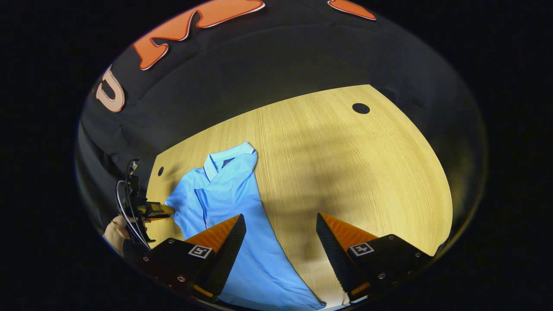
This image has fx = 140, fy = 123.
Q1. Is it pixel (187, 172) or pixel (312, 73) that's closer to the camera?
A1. Pixel (312, 73).

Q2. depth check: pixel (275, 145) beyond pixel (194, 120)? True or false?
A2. False.

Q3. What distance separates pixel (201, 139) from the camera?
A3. Approximately 516 mm.

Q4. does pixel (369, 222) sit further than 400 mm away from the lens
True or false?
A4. False.

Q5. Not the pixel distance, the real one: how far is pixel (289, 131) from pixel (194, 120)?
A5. Approximately 398 mm.

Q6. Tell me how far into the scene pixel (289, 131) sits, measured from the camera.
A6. Approximately 374 mm.

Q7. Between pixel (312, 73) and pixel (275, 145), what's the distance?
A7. Approximately 289 mm.

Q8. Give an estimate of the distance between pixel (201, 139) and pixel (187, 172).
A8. Approximately 180 mm.

